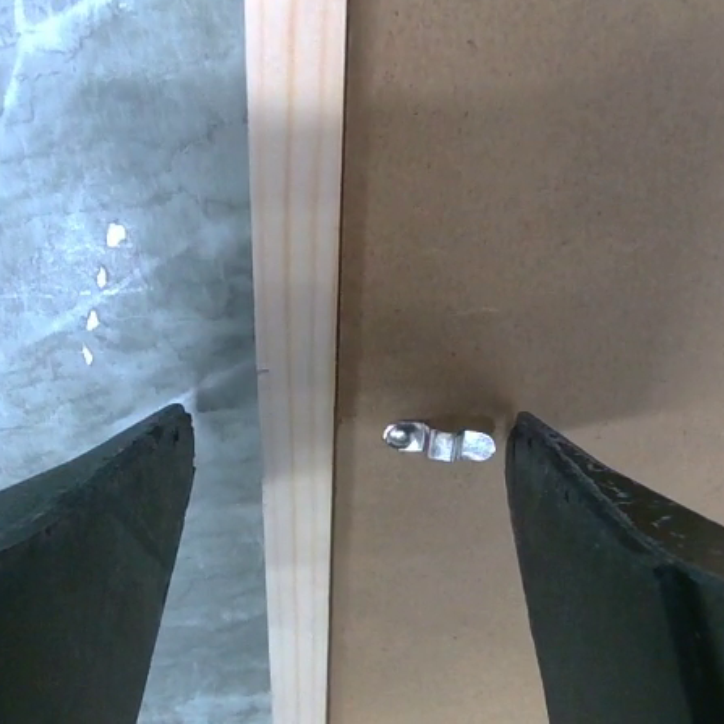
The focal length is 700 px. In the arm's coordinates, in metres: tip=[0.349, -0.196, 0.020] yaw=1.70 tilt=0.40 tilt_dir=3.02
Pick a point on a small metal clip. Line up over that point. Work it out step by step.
Small metal clip: pixel (410, 436)
Going straight down, the gripper lands at: (347, 415)
Offset right in the image ≈ 0.013 m
Offset up in the image ≈ -0.005 m
Image right, in the arm's axes = (cos(yaw), sin(yaw)) = (cos(1.70), sin(1.70)) = (-0.129, 0.992)
Image up, in the arm's axes = (-sin(yaw), cos(yaw)) = (-0.992, -0.129)
Move = offset right × image right + offset up × image up = 0.013 × (-0.129, 0.992) + (-0.005) × (-0.992, -0.129) = (0.003, 0.014) m
Target = tip + move = (0.349, -0.196) + (0.003, 0.014) = (0.352, -0.182) m
Distance to move = √(0.003² + 0.014²) = 0.014 m
Lined up already (within 0.02 m)? 0.014 < 0.02, so yes
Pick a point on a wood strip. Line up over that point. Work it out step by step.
Wood strip: pixel (305, 28)
Going straight down, the gripper lands at: (347, 415)
Offset right in the image ≈ -0.006 m
Offset up in the image ≈ 0.076 m
Image right, in the arm's axes = (cos(yaw), sin(yaw)) = (cos(1.70), sin(1.70)) = (-0.129, 0.992)
Image up, in the arm's axes = (-sin(yaw), cos(yaw)) = (-0.992, -0.129)
Move = offset right × image right + offset up × image up = -0.006 × (-0.129, 0.992) + 0.076 × (-0.992, -0.129) = (-0.075, -0.016) m
Target = tip + move = (0.349, -0.196) + (-0.075, -0.016) = (0.274, -0.212) m
Distance to move = √((-0.075)² + (-0.016)²) = 0.077 m
Lined up already (within 0.02 m)? 0.077 ≥ 0.02, so no
